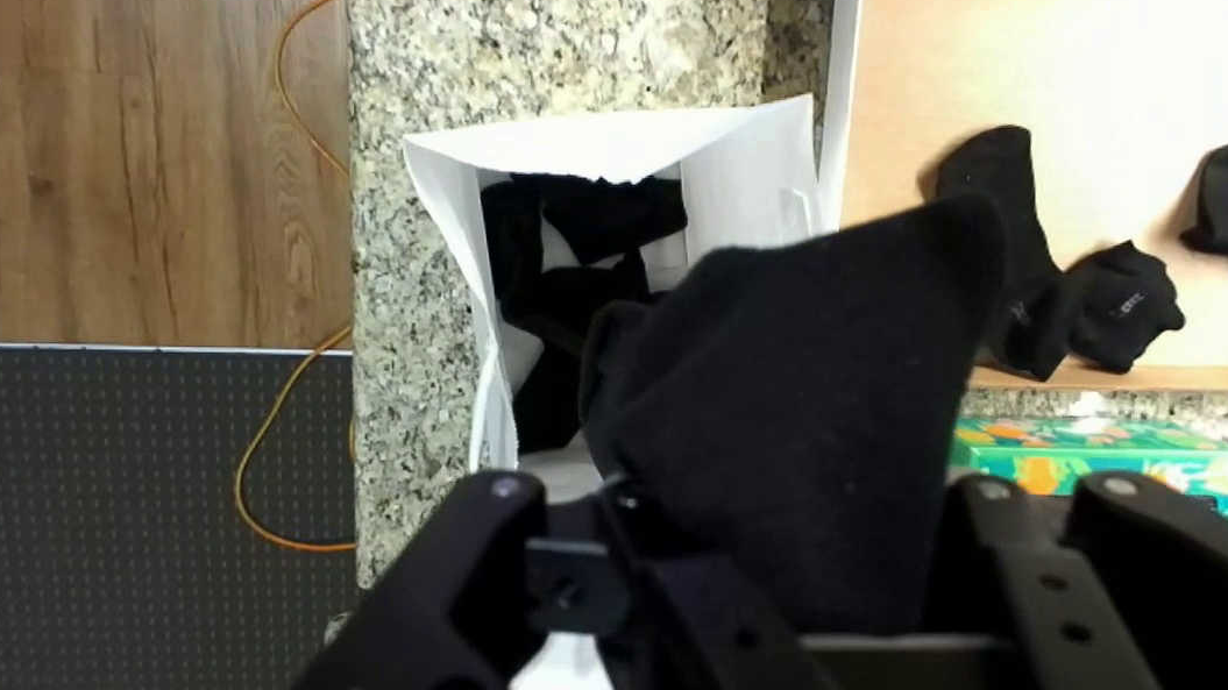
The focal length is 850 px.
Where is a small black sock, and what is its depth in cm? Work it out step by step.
Position in the image: (1130, 311)
Edge pixels: (1098, 251), (1137, 357)
Span in pixels = √((1137 - 1098)² + (357 - 251)²) = 113 px
Physical span ≈ 9.1 cm
Distance from the camera = focal length × physical span / span in pixels = 850 × 9.1 / 113 = 68.5 cm
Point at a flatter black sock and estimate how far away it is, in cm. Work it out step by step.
Position in the image: (985, 168)
Edge pixels: (975, 136), (1045, 379)
Span in pixels = √((1045 - 975)² + (379 - 136)²) = 253 px
Physical span ≈ 19.5 cm
Distance from the camera = focal length × physical span / span in pixels = 850 × 19.5 / 253 = 65.5 cm
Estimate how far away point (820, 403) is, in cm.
11.9
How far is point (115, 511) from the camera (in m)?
1.459
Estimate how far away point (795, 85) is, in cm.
62.1
